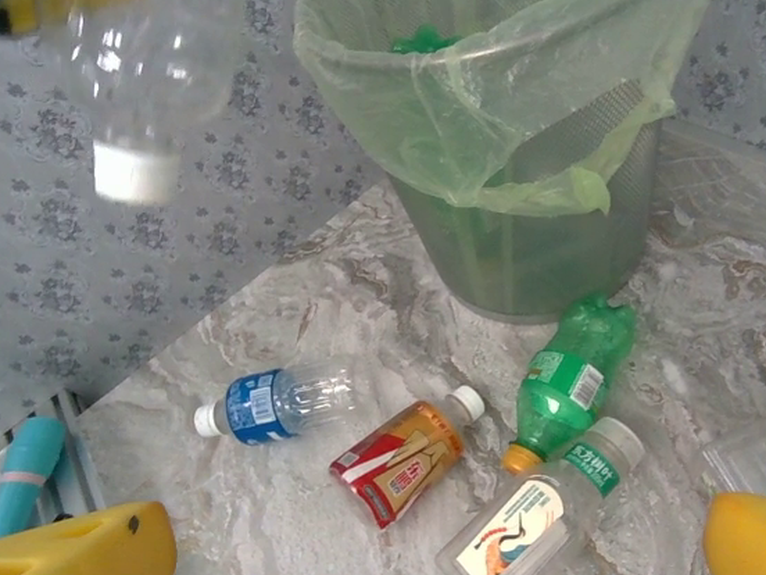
Input: Is the green bottle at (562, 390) too wide for gripper fingers that max out at 30 millimeters? True or false?
Output: true
Input: Say right or left: which way should the green bottle move to be centred horizontally in this photo?
Output: left
